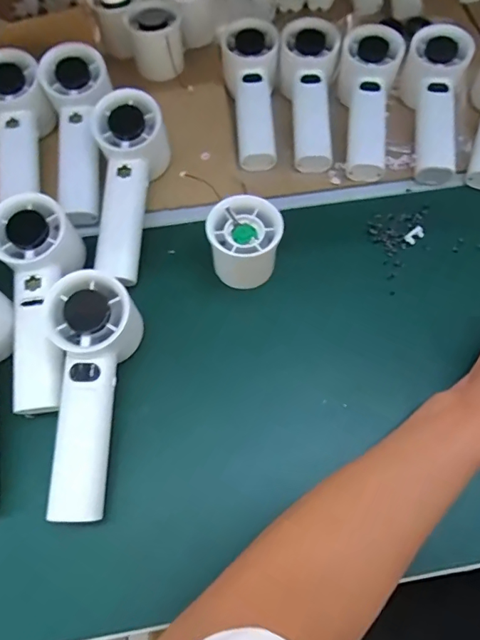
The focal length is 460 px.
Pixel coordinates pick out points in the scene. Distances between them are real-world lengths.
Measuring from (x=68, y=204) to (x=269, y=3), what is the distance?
35.0 centimetres

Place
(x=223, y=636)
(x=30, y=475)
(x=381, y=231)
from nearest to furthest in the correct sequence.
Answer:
1. (x=223, y=636)
2. (x=30, y=475)
3. (x=381, y=231)

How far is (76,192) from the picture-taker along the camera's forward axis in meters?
0.391

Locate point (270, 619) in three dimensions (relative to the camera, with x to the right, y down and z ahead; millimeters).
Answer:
(15, 149, 227)

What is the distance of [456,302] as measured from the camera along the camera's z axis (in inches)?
14.67

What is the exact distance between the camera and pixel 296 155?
16.73 inches

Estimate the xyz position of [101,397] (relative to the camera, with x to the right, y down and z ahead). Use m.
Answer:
(-0.092, 0.051, 0.303)

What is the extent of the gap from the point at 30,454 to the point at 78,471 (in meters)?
0.051

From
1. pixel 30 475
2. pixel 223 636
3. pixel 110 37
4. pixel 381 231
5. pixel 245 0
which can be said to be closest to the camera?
pixel 223 636

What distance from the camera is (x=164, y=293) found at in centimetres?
37.8

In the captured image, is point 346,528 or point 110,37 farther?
point 110,37

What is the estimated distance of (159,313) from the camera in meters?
0.370

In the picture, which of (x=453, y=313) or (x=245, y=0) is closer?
(x=453, y=313)

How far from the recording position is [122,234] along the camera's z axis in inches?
14.80

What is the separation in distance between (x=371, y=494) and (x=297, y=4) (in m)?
0.550

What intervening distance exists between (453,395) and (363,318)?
96 mm

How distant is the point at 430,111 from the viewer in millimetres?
454

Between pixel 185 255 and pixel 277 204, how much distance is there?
0.097m

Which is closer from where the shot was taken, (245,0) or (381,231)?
(381,231)

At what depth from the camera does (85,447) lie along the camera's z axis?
11.63 inches

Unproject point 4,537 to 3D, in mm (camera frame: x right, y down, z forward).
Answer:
(-154, 142, 298)

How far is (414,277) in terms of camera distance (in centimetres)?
38.3
